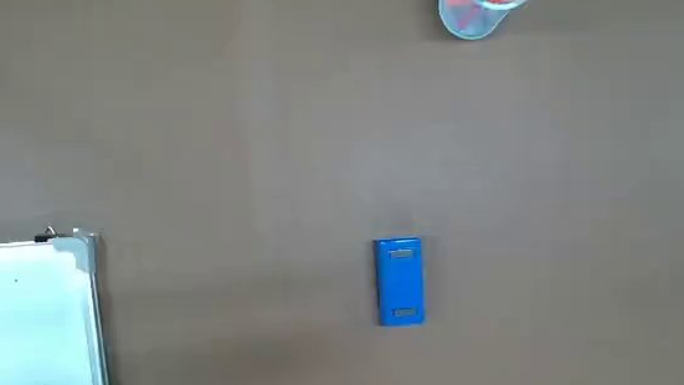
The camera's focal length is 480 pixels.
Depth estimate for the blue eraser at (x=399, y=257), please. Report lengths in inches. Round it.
23 inches
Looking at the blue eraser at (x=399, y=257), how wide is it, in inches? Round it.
2 inches
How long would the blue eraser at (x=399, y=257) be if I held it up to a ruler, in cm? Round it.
11 centimetres
